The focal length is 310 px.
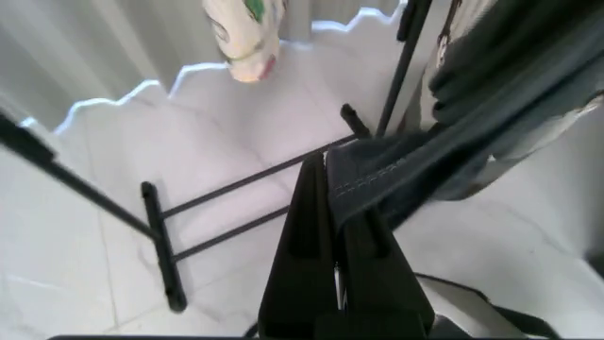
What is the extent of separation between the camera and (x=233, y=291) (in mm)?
810

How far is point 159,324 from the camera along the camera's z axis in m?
0.77

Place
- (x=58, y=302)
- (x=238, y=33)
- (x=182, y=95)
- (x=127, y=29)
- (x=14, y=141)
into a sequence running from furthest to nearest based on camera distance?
(x=182, y=95)
(x=127, y=29)
(x=58, y=302)
(x=14, y=141)
(x=238, y=33)

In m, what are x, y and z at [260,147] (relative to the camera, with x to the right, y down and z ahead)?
(-0.133, -0.081, 1.031)

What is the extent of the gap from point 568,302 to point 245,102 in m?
1.13

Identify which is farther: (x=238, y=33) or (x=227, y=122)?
(x=227, y=122)

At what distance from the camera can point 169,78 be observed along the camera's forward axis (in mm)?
1157

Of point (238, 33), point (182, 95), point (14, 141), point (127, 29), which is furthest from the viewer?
point (182, 95)

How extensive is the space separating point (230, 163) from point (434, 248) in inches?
26.14

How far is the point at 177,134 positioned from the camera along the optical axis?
1061mm

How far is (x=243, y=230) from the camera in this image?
885 mm

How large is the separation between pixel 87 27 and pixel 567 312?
1563 millimetres

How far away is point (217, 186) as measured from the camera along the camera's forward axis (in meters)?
0.96

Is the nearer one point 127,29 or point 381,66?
point 127,29

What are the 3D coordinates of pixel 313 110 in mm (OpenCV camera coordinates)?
(51, -223, 1107)

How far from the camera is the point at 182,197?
94.3 centimetres

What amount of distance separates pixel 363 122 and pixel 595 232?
74.8 cm

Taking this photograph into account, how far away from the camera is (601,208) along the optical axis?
2.996 feet

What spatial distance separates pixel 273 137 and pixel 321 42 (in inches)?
20.16

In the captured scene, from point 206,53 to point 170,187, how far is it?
1.780 ft

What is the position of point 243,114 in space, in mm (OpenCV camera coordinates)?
(-203, -205, 1100)

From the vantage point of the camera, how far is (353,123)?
1.04 metres
